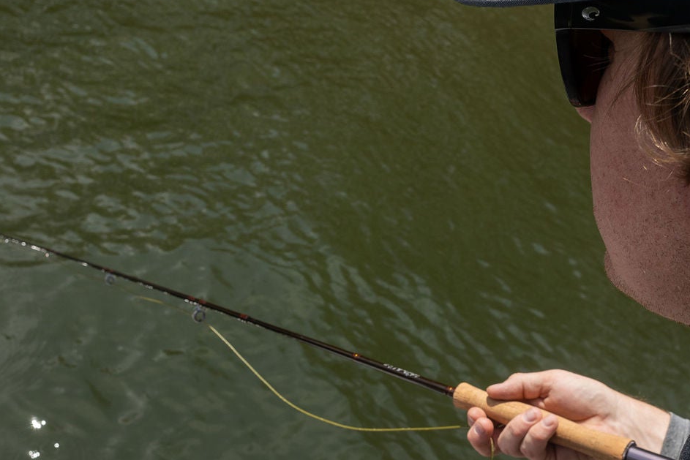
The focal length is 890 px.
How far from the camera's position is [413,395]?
5511 millimetres

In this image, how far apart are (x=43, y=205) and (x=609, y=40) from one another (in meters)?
5.53

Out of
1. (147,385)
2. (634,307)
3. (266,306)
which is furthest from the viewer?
(634,307)

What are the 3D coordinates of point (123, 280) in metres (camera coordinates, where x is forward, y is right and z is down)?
(5.58, -1.38, 0.32)

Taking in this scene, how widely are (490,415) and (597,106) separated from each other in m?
1.18

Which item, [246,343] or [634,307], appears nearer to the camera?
[246,343]

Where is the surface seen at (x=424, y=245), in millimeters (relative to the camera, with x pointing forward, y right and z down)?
(7067, 630, 132)

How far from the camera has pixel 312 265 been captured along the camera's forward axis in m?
6.42

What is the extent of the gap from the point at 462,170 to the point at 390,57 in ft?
7.30

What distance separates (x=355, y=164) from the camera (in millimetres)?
7779

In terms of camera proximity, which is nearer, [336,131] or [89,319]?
[89,319]

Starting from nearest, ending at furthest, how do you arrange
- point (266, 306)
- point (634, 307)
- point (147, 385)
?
point (147, 385), point (266, 306), point (634, 307)

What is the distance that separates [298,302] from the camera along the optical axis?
6037 millimetres

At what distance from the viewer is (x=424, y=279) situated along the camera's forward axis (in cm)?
667

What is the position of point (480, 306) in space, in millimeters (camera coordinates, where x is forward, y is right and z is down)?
(6593, 1011, 575)

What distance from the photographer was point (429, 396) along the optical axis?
5571 mm

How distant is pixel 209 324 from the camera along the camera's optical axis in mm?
5486

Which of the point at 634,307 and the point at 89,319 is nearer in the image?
the point at 89,319

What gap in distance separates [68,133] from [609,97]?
630 centimetres

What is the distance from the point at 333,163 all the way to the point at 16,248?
2.92 m

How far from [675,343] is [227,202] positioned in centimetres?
362

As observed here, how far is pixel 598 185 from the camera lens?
1.32 metres

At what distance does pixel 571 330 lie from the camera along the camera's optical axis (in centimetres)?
670
